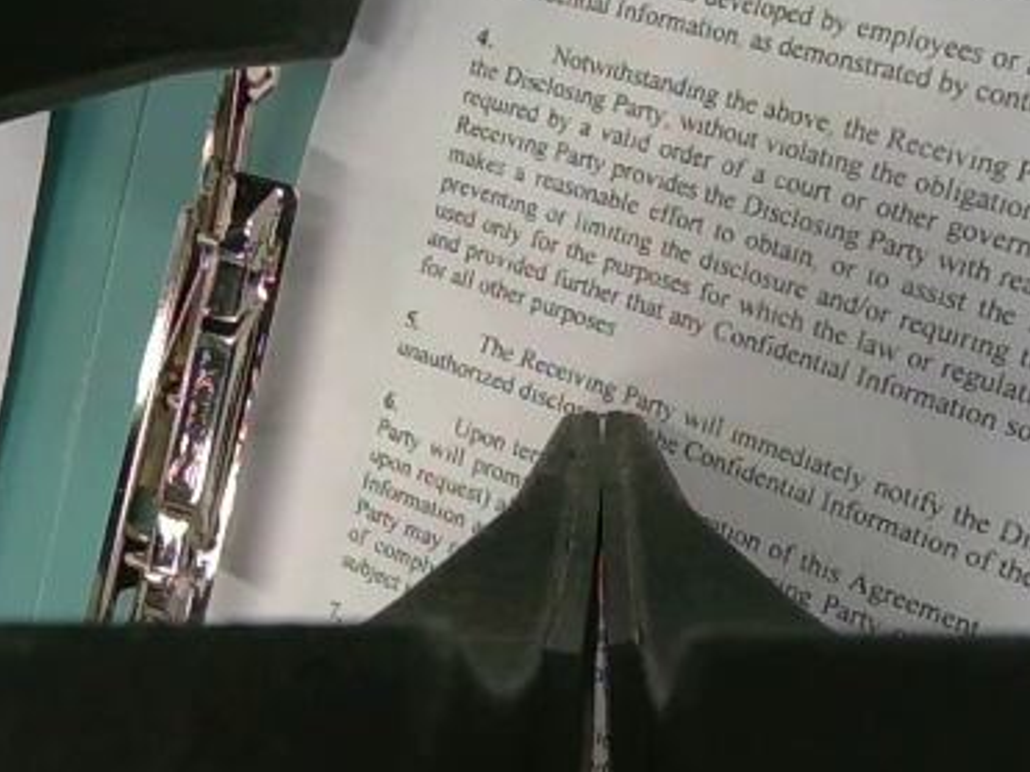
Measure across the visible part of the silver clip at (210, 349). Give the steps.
Real span ~ 1.8 cm
Endpoints: (152, 337), (260, 361)
Span in pixels = sqrt((260 - 152)**2 + (361 - 337)**2) = 111 px
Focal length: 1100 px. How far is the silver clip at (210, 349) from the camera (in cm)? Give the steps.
Depth = focal length * real span / span in pixels = 1100 * 1.8 / 111 = 17.8 cm
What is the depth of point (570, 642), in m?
0.075
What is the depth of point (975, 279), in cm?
13.5
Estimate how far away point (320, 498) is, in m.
0.172
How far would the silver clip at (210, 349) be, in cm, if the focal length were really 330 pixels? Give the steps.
Depth = focal length * real span / span in pixels = 330 * 1.8 / 111 = 5.4 cm
